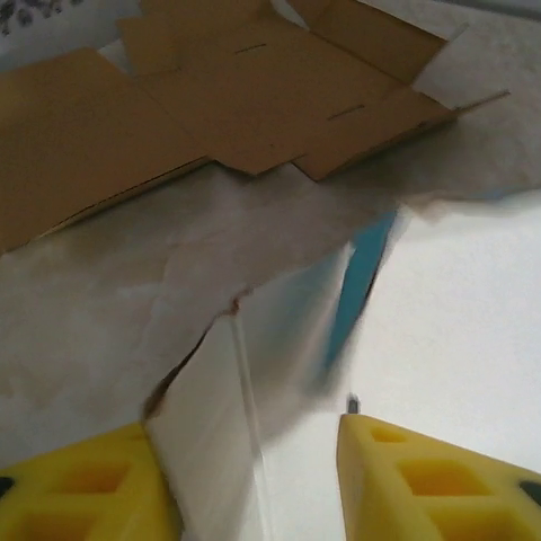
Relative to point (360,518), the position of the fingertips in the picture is higher.
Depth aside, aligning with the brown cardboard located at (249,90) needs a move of 13 millimetres left and 46 millimetres up.
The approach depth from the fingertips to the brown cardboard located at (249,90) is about 352 millimetres.
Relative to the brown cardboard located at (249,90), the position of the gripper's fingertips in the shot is lower.
